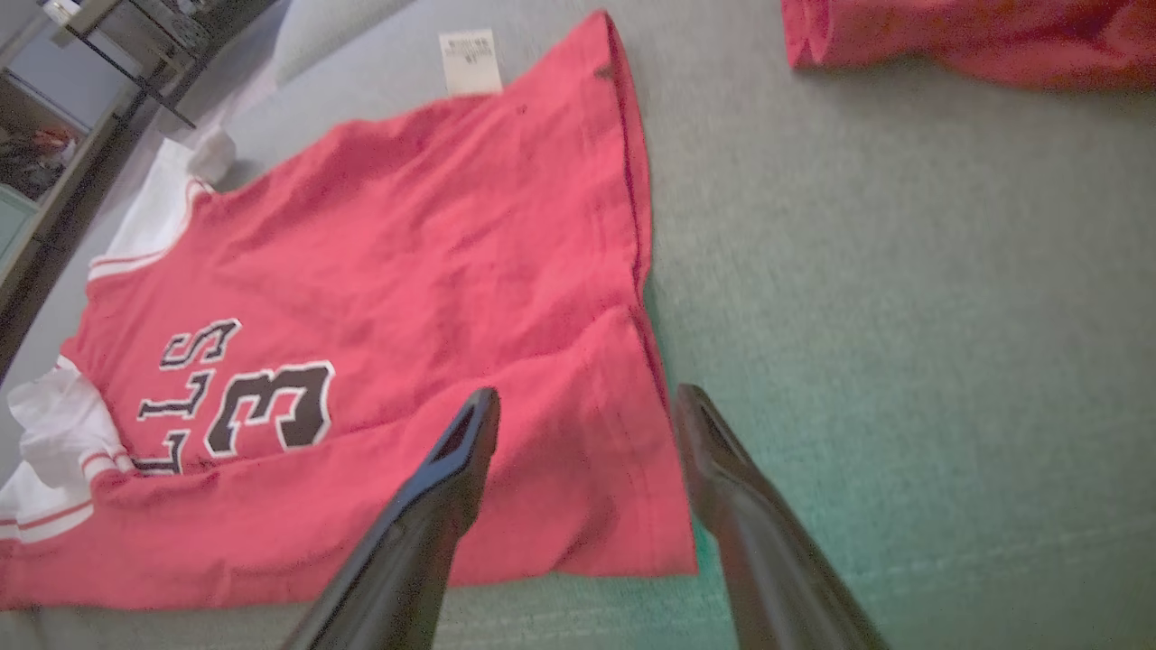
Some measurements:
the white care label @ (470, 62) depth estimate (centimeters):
22.3
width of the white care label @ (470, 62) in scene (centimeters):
2.7
